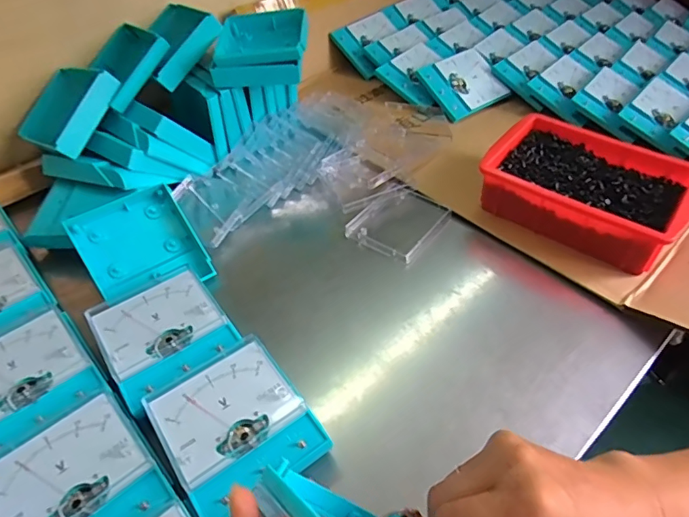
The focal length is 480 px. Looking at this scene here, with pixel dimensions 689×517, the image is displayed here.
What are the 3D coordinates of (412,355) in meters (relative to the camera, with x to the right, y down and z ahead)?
(0.062, 0.087, 0.429)

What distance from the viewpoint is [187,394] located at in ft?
1.255

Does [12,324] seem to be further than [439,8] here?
No

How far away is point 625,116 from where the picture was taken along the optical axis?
1.945 ft

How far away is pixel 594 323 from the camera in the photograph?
1.446ft

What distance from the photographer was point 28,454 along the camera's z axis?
1.182 feet

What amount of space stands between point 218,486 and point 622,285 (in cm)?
39.8

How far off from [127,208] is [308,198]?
0.655 feet

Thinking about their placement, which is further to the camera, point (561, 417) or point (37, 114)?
point (37, 114)

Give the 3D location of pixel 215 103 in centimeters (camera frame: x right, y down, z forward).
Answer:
(-15.3, -18.5, 58.8)

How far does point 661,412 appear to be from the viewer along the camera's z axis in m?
0.999

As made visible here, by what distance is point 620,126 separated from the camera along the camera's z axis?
0.595 m

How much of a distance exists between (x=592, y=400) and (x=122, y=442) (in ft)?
1.214

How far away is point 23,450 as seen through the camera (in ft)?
1.189

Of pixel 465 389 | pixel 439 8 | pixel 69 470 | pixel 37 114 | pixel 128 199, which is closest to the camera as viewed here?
pixel 69 470

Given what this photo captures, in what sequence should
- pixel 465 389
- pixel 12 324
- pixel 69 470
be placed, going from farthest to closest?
pixel 12 324 > pixel 465 389 > pixel 69 470

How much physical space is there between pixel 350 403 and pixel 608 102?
52.7 cm

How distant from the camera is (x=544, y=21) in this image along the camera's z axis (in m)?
0.794

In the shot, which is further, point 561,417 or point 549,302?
point 549,302

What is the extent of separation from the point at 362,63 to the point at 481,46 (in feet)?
0.615

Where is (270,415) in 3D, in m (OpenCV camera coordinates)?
(-0.055, 0.118, 0.367)

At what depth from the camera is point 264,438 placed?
0.358 m

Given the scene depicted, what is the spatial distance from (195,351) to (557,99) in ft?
1.823
